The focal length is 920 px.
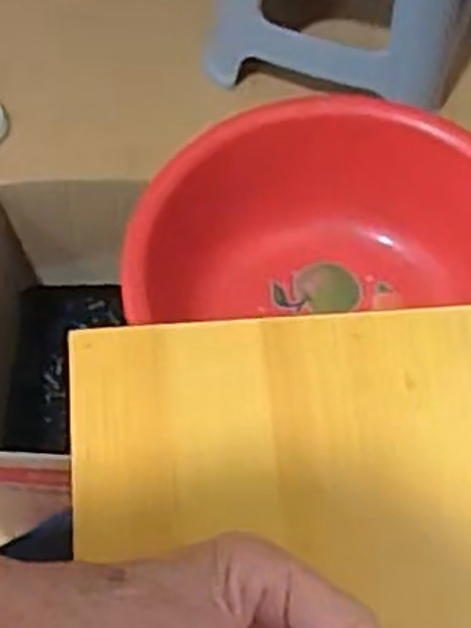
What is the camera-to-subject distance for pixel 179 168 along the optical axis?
0.828m

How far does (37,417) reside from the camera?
90.4cm

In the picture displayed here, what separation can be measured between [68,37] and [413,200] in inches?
25.86

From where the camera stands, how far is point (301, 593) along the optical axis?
0.296 meters

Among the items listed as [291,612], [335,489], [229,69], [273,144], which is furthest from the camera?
[229,69]

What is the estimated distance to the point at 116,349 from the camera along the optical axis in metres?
0.452

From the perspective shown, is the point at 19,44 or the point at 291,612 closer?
the point at 291,612

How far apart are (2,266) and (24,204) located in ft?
0.208

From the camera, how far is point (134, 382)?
0.441 m

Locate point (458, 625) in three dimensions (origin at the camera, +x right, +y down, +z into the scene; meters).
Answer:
(0.097, 0.135, 0.390)

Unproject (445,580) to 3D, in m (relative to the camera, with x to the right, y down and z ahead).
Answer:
(0.092, 0.117, 0.399)

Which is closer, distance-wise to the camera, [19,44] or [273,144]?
[273,144]

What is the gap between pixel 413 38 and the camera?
1.180 metres

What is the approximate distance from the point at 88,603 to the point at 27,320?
664 mm

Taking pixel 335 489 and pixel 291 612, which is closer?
pixel 291 612

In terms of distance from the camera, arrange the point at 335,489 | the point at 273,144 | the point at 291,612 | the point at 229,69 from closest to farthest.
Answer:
the point at 291,612 < the point at 335,489 < the point at 273,144 < the point at 229,69

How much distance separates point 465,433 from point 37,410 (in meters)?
0.567

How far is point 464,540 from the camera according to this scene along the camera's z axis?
0.405 meters

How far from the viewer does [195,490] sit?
1.353ft

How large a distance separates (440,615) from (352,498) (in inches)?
2.49

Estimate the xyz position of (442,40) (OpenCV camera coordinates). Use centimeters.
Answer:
(25.5, -33.4, 119.8)

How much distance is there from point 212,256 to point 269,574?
1.930 ft

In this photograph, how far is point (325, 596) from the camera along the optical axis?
295 mm
